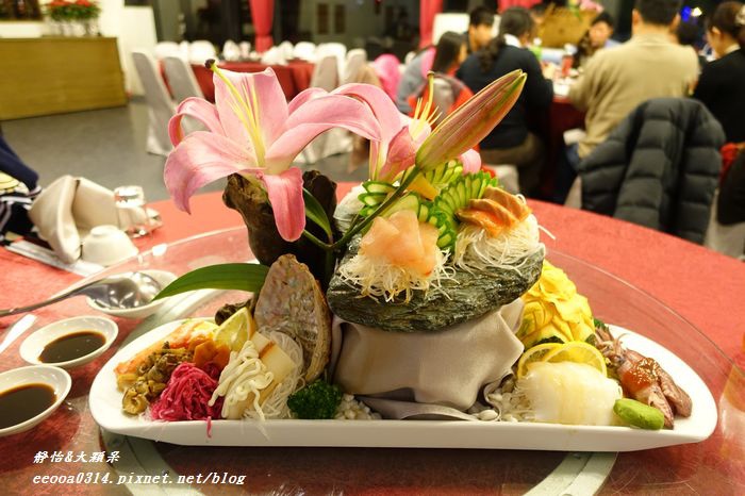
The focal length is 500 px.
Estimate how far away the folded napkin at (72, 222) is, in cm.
93.3
